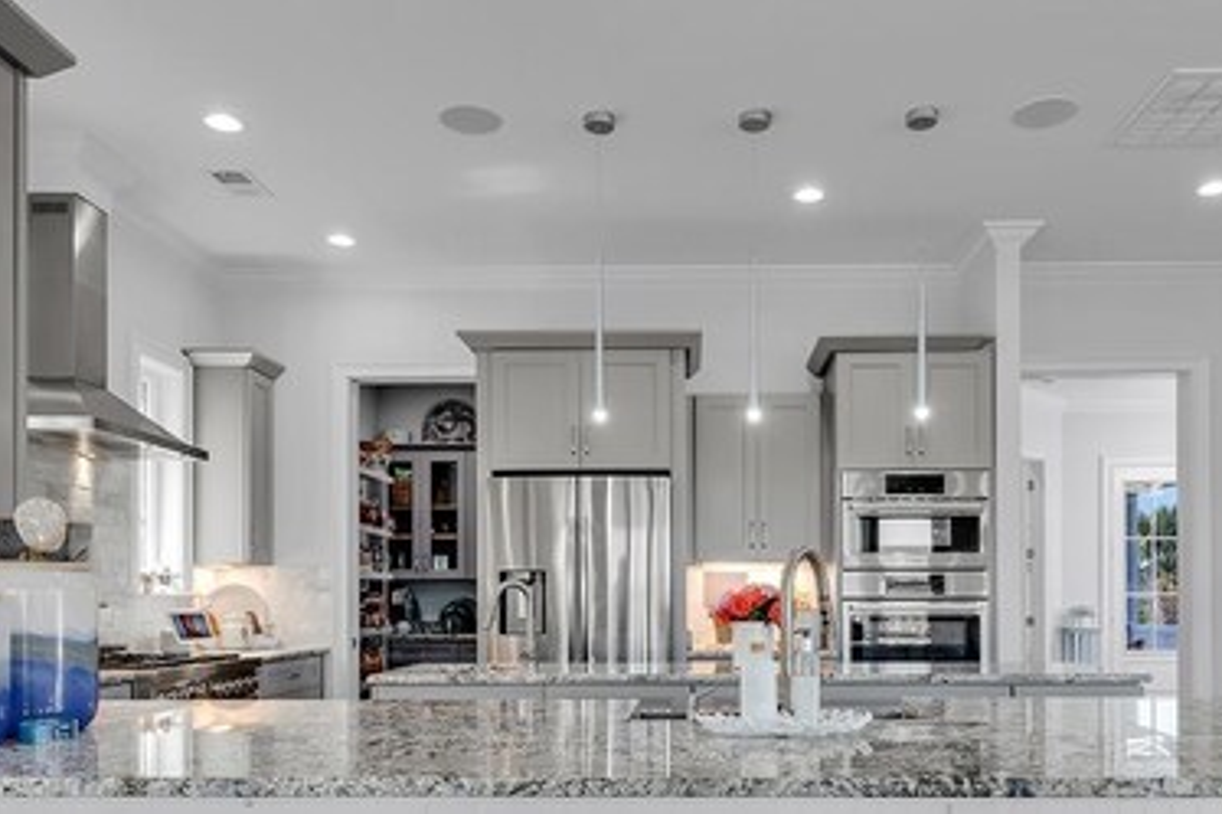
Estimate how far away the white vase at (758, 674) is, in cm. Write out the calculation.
Edge pixels: (752, 622), (761, 726)
Actual span: about 19.4 cm
Apparent span = sqrt((761 - 752)^2 + (726 - 622)^2) = 104 px
Focal length: about 1080 px
Distance = focal length * actual span / apparent span = 1080 * 19.4 / 104 = 201.5 cm
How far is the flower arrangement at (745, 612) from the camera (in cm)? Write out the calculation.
Edge pixels: (712, 621), (781, 598)
Actual span: about 15.7 cm
Apparent span = sqrt((781 - 712)^2 + (621 - 598)^2) = 73 px
Distance = focal length * actual span / apparent span = 1080 * 15.7 / 73 = 232.3 cm
